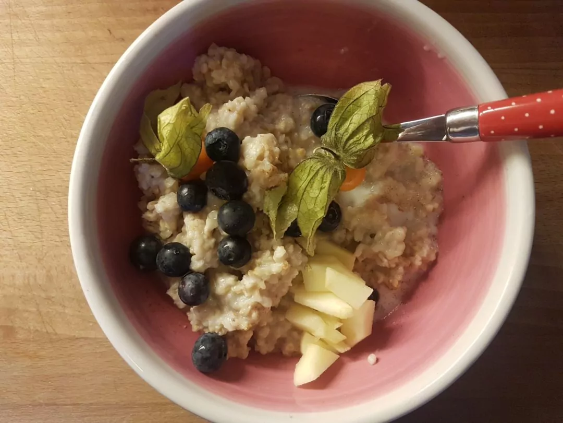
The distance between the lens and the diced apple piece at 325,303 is 28.3 cm.
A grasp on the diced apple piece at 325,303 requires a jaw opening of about 2.2 cm.
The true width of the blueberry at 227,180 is 1.5 cm.
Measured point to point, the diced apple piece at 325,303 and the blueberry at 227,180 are 5.5 cm apart.
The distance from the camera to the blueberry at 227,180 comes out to 27.6 cm.
